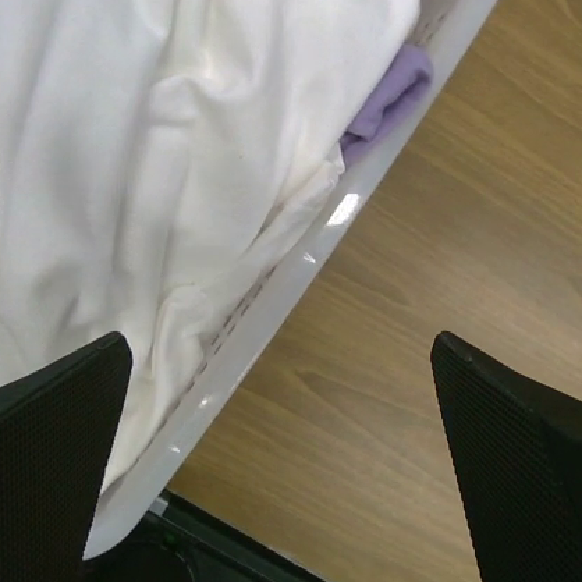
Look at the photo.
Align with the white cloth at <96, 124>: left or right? Left
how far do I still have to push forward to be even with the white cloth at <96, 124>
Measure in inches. Approx. 2.7in
